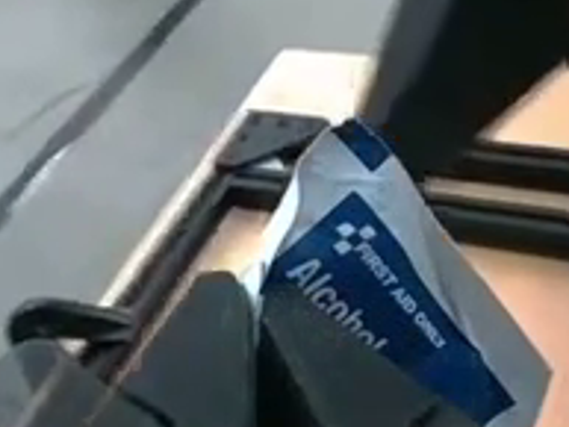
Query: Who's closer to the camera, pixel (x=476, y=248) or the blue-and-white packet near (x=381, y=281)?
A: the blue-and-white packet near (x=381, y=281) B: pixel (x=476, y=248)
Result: A
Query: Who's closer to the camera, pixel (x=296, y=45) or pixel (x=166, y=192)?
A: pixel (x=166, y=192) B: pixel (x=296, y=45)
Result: A
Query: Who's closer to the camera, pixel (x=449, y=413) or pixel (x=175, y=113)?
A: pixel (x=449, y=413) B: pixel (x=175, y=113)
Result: A
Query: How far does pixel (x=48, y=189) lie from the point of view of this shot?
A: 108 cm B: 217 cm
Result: B
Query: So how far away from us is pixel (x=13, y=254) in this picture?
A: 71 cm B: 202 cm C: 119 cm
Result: B
